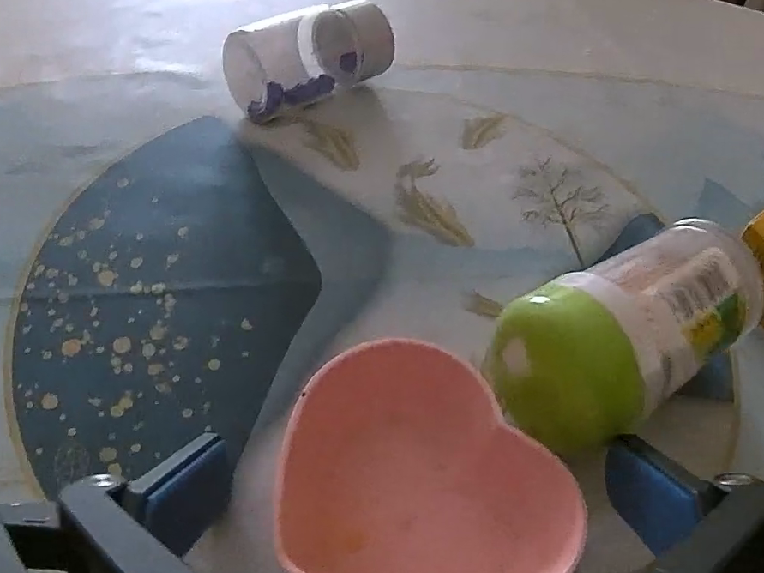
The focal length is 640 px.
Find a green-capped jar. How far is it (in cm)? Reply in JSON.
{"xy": [624, 334], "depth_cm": 14.3}
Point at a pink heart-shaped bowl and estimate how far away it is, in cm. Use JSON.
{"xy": [427, 490], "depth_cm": 13.8}
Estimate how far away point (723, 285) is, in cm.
16.4
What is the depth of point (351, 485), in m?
0.14
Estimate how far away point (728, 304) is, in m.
0.16
